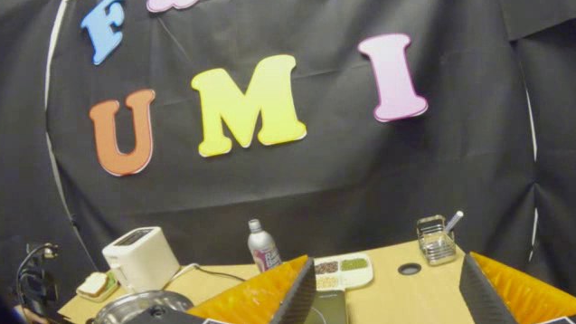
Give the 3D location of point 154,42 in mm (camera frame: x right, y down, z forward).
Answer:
(-544, -469, 923)

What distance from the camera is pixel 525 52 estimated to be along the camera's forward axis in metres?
0.590

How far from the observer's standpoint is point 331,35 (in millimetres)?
840

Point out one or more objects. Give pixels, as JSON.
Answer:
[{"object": "pot", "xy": [131, 309]}]

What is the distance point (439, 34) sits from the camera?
730 millimetres

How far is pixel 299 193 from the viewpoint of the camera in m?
0.886

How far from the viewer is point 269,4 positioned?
875mm

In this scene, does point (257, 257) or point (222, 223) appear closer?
point (257, 257)

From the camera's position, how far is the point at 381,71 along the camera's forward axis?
793mm

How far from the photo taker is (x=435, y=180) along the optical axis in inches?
31.16

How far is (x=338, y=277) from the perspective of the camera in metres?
0.622

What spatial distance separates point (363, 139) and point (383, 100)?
0.474 feet

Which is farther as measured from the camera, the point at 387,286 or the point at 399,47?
the point at 399,47

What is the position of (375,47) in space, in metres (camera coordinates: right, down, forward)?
(0.249, -0.400, 0.794)

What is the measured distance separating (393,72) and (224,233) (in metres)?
0.796

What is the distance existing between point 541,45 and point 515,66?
5.28 inches

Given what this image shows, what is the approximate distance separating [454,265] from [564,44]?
71.4 centimetres

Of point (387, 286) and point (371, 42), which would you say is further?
point (371, 42)
